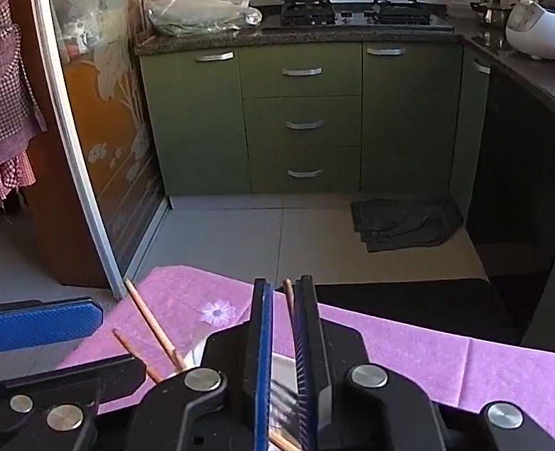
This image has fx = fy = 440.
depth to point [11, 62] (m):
1.02
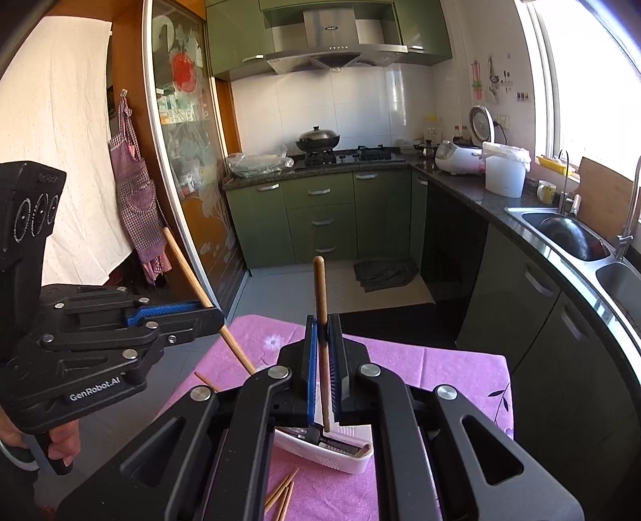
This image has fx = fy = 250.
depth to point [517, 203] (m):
0.74
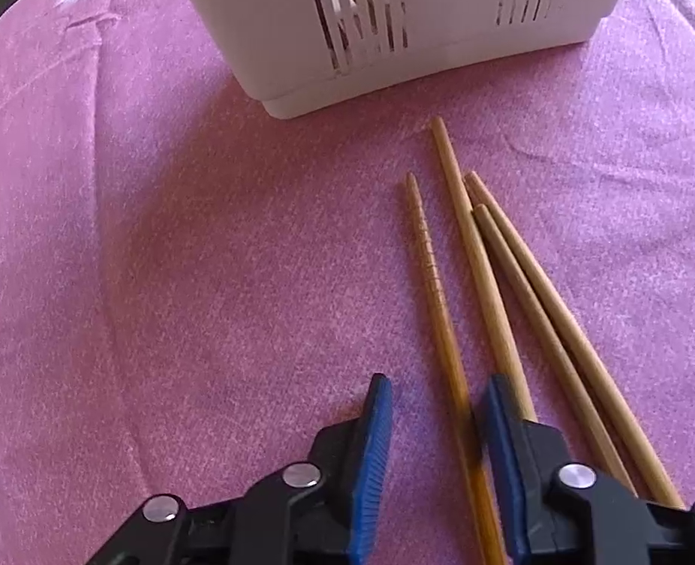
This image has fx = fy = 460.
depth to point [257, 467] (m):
0.13
